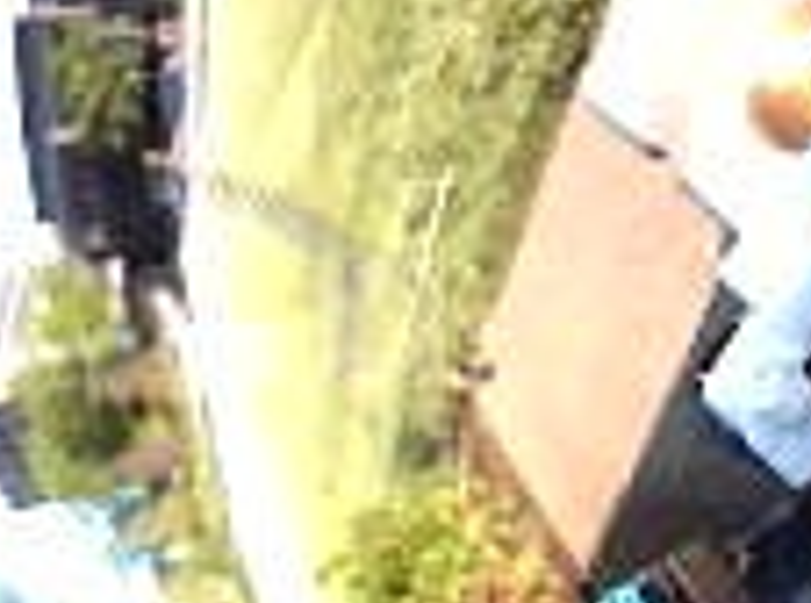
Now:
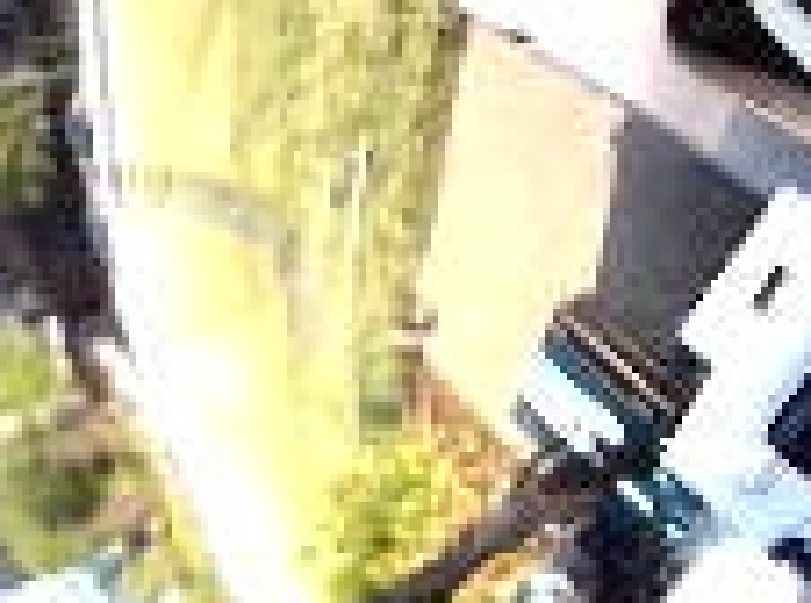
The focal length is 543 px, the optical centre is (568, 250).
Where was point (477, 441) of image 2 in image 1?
[514, 501]
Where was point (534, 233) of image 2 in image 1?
[611, 321]
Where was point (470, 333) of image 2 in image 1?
[526, 398]
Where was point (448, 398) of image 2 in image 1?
[493, 454]
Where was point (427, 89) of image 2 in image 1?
[521, 137]
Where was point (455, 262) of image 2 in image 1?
[523, 321]
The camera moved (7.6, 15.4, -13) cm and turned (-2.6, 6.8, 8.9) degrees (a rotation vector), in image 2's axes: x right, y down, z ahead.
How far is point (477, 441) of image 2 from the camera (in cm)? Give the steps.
Match in image 1: (514, 501)
Lens distortion: too large to triangulate
Depth ~ 216.6 cm
